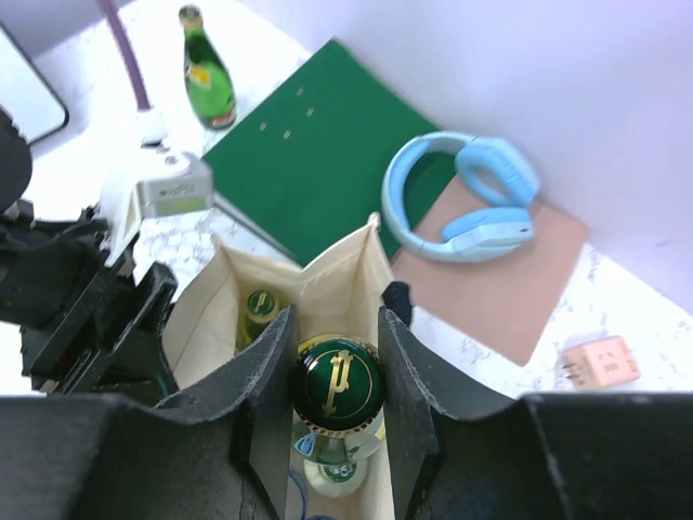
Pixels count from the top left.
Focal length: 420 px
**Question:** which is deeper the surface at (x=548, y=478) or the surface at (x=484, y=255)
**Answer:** Of the surface at (x=548, y=478) and the surface at (x=484, y=255), the one farther from the camera is the surface at (x=484, y=255).

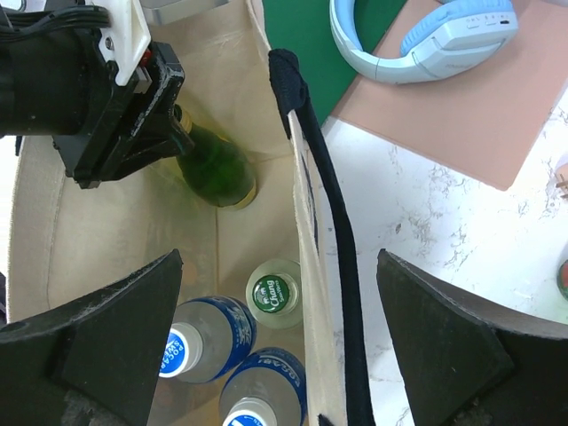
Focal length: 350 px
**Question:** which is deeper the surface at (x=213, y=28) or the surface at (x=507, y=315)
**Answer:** Of the surface at (x=213, y=28) and the surface at (x=507, y=315), the one farther from the camera is the surface at (x=213, y=28).

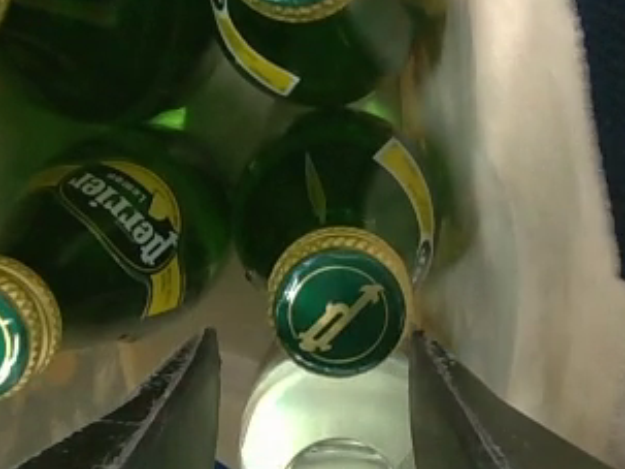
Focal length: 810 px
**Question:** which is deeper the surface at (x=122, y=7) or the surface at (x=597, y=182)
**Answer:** Of the surface at (x=122, y=7) and the surface at (x=597, y=182), the one farther from the camera is the surface at (x=122, y=7).

